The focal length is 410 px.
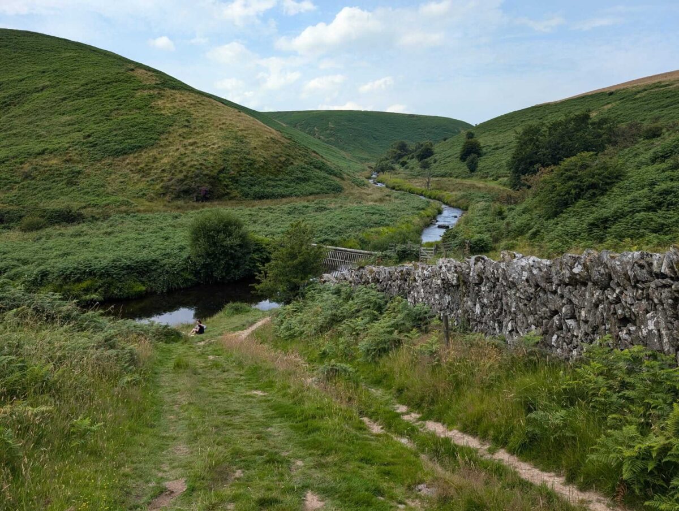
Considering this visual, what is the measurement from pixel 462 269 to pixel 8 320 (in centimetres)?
1216

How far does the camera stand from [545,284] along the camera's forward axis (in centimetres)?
820

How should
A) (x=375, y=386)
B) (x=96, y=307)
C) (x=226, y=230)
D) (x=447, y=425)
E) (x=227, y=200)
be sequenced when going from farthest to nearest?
(x=227, y=200)
(x=226, y=230)
(x=96, y=307)
(x=375, y=386)
(x=447, y=425)

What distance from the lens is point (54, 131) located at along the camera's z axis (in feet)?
215

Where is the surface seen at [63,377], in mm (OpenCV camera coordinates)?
(-5187, 2303, 7680)

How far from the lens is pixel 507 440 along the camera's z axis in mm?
6230

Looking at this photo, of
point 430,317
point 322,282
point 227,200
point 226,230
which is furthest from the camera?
point 227,200

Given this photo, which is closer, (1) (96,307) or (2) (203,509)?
(2) (203,509)

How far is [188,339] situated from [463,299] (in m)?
13.8

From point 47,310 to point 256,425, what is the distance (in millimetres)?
9698

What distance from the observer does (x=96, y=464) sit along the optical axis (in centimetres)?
552

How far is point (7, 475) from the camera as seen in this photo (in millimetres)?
4750

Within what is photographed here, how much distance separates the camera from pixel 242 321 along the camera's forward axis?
2333cm

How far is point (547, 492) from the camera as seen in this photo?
4871 millimetres

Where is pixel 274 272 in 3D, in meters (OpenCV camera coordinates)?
(-3.74, 0.96, 23.55)

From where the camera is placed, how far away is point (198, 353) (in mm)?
15922

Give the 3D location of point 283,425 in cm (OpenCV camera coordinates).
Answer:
(-104, 317, 762)

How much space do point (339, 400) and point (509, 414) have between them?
3.36 meters

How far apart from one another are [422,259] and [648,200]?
1165 cm

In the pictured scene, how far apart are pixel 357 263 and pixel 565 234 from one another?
1371cm

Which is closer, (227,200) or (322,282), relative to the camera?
(322,282)

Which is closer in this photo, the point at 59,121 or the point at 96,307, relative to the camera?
the point at 96,307

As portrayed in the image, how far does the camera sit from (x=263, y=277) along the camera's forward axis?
26.9 metres
